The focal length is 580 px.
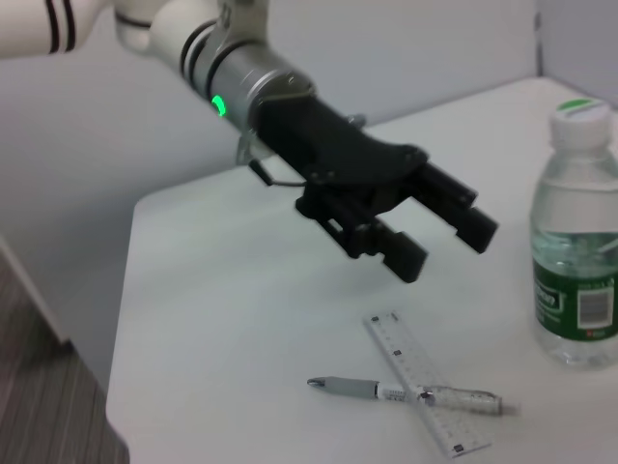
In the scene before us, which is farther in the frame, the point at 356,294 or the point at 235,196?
the point at 235,196

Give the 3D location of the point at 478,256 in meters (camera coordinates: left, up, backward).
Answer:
(-0.145, -0.020, -0.521)

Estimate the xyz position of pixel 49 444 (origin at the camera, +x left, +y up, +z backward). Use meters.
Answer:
(0.647, -0.512, -1.437)

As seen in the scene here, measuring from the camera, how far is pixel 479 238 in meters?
0.368

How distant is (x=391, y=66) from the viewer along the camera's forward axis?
78.9 centimetres

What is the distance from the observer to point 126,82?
29.38 inches

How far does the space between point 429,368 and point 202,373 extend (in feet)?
0.600

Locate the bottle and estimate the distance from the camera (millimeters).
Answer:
[578,241], 340 millimeters

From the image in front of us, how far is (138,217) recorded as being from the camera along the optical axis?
2.438ft

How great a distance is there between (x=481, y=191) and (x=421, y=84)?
258 mm

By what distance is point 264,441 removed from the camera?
407mm

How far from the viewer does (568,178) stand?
32.7 centimetres

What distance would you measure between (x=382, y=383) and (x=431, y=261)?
0.479ft

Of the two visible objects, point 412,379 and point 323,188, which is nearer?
point 323,188

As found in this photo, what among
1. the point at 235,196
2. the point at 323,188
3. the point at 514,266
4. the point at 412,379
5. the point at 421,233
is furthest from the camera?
the point at 235,196

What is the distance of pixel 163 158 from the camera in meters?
0.804

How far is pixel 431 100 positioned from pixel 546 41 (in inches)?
6.56

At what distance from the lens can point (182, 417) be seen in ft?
1.454
